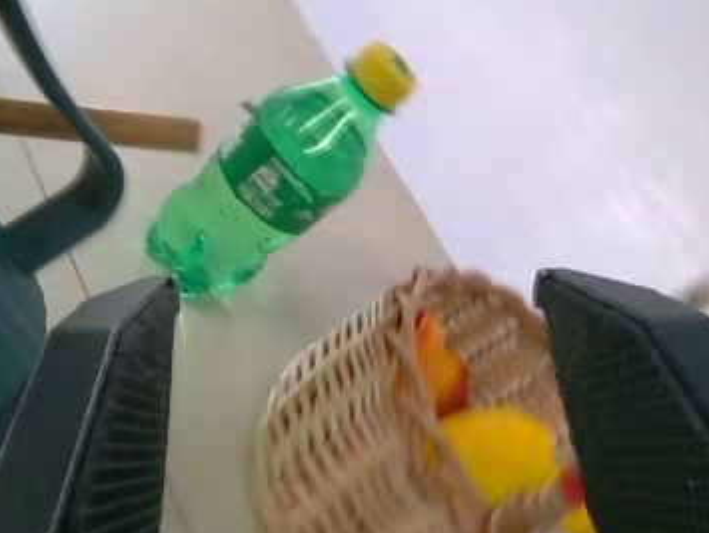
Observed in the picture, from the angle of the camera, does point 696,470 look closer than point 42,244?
Yes

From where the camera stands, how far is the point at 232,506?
13.24 inches

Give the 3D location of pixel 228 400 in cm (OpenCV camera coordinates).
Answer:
(-6.1, 6.5, 38.0)

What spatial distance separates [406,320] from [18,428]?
0.278 m

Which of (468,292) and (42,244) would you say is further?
(468,292)

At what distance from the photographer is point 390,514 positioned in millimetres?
296

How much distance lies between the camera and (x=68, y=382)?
68 mm

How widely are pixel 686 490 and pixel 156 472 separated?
2.03 inches

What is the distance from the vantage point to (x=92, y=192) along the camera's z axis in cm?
17.9

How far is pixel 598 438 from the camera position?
9.0 cm

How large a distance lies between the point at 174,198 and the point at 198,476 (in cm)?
13.9

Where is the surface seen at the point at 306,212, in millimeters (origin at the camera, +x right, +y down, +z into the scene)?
(-22, -25, 360)

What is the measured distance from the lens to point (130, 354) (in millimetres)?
76

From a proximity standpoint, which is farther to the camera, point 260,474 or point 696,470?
point 260,474

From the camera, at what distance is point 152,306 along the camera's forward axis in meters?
0.088

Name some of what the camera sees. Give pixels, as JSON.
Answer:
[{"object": "handle", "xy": [42, 114]}]

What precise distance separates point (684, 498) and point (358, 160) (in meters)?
0.299

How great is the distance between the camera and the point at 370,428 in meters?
0.313
